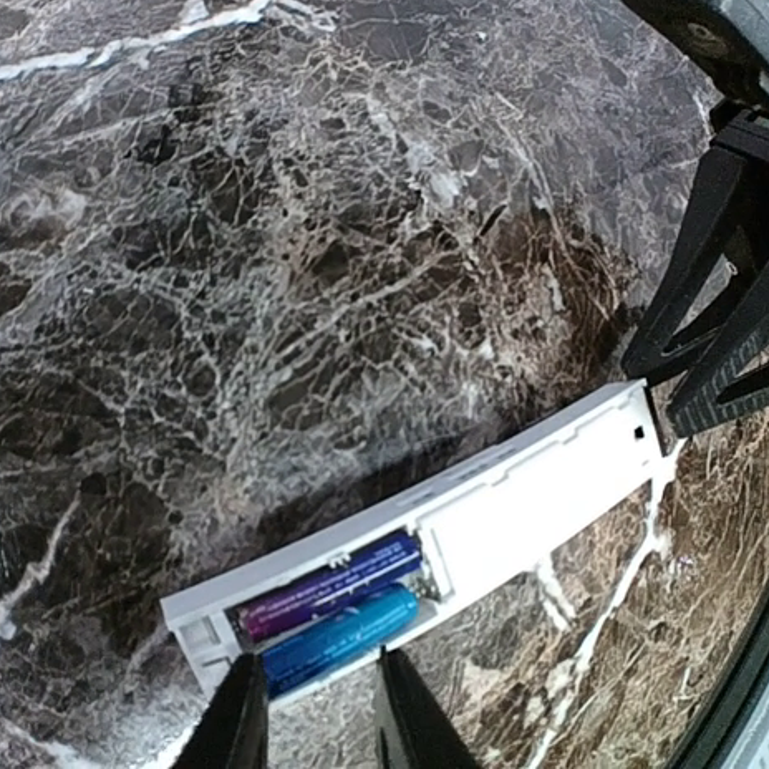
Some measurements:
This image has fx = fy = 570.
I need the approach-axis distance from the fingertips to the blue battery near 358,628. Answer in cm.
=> Close to 1.9 centimeters.
